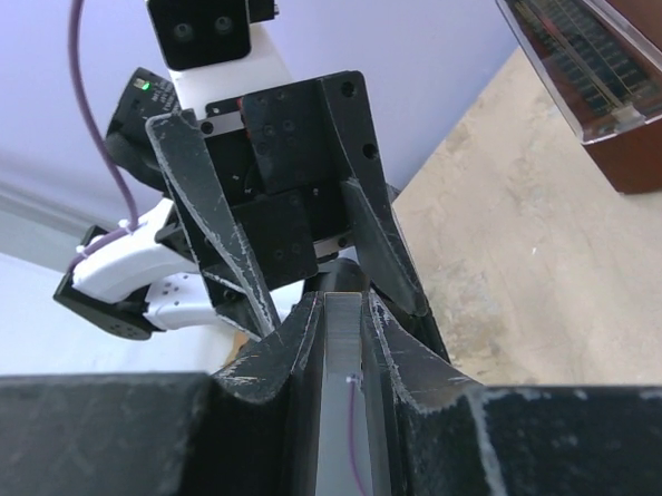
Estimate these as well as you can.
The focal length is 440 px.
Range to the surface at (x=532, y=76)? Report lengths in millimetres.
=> 533 mm
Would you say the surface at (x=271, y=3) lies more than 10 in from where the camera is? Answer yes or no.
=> no
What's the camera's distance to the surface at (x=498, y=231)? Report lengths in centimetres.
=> 48.1 cm
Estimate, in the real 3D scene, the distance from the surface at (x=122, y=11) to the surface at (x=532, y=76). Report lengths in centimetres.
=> 51.7 cm
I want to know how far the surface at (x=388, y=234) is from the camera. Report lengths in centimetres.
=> 18.9 cm
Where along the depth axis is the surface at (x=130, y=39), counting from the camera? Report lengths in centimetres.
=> 57.0 cm
